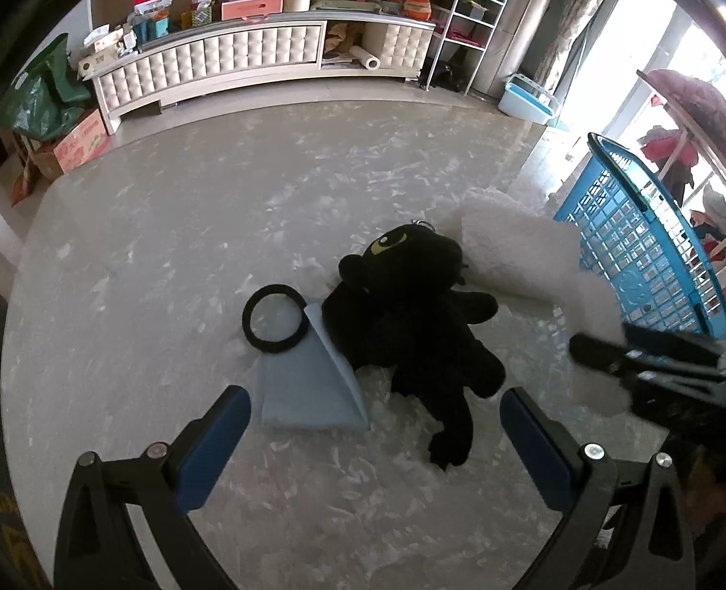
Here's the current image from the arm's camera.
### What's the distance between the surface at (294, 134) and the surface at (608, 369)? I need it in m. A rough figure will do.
0.35 m

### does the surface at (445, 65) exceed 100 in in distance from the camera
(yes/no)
No

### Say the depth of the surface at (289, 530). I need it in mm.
127 mm

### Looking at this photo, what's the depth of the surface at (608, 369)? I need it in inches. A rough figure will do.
5 in

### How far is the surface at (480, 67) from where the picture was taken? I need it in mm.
1277 mm

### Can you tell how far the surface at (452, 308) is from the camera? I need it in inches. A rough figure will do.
6 in

